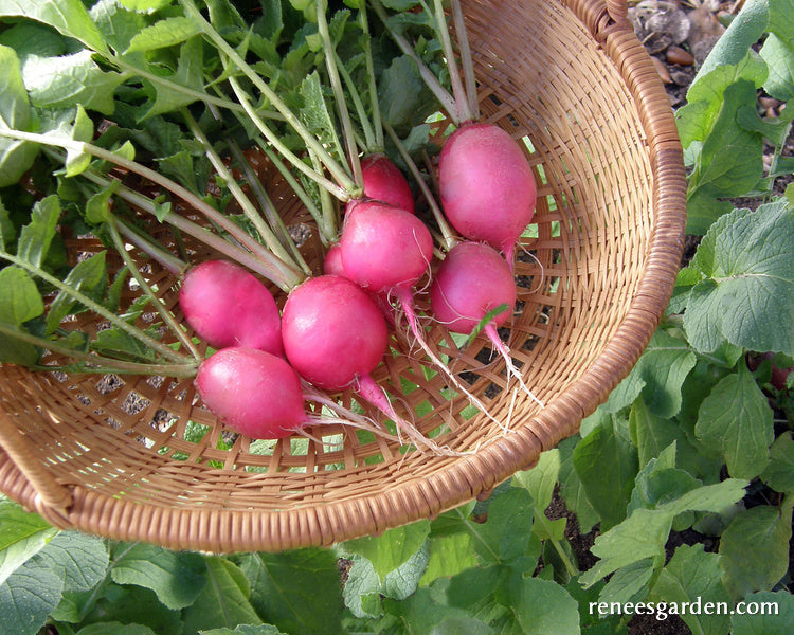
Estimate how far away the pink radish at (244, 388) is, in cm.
33.3
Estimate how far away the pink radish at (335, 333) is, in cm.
33.6
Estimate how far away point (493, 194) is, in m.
0.352
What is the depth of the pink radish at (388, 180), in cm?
35.7
